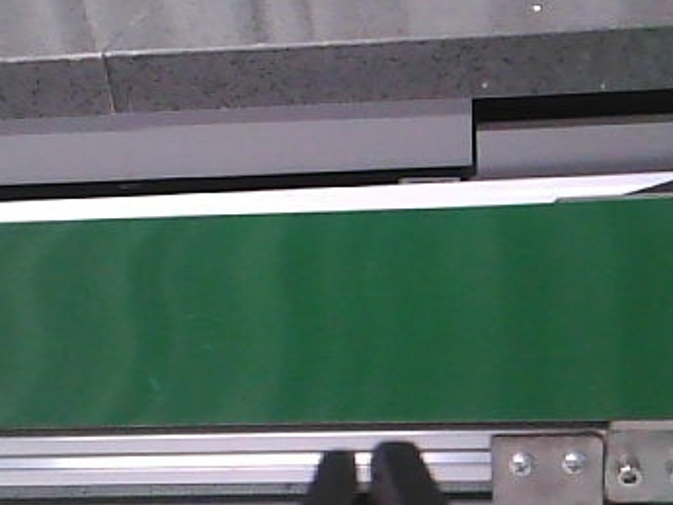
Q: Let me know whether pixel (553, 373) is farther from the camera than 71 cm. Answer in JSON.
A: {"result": false}
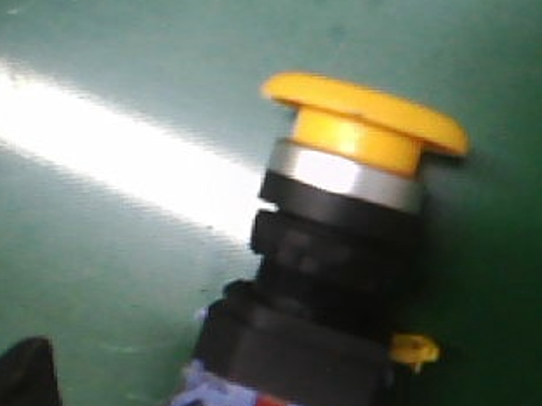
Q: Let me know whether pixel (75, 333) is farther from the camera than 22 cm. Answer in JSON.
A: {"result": false}
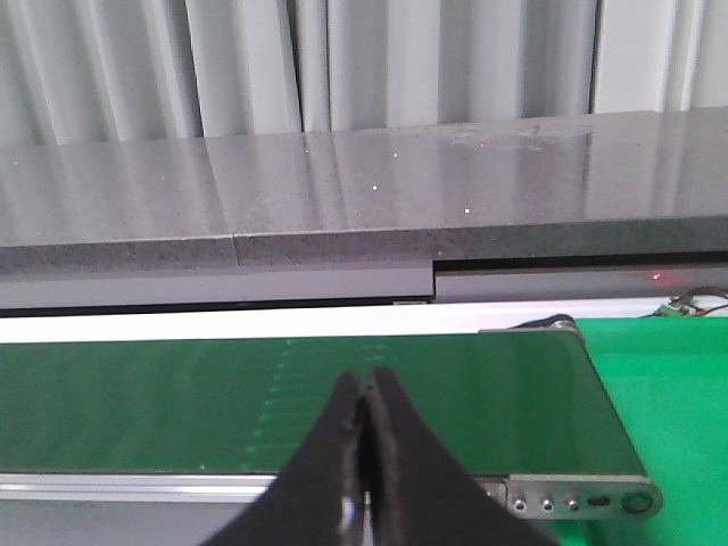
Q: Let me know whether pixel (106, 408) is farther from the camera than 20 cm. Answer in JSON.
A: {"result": true}
